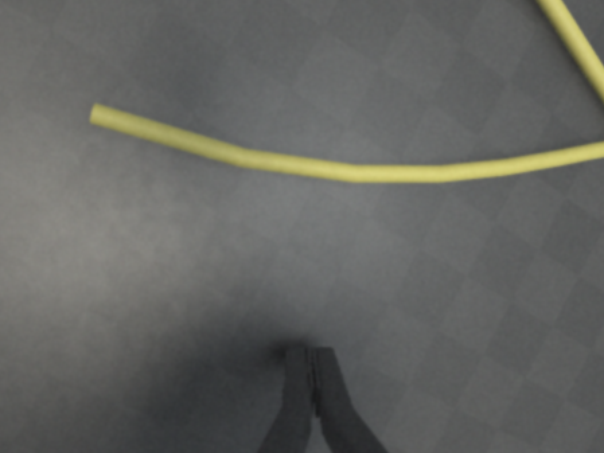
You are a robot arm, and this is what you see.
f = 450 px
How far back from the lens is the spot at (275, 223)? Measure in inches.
approx. 5.0 inches

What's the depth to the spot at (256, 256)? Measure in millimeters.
approx. 126 millimeters

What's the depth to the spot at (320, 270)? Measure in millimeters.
approx. 132 millimeters

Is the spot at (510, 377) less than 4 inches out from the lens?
no

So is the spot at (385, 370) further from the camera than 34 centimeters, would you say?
no

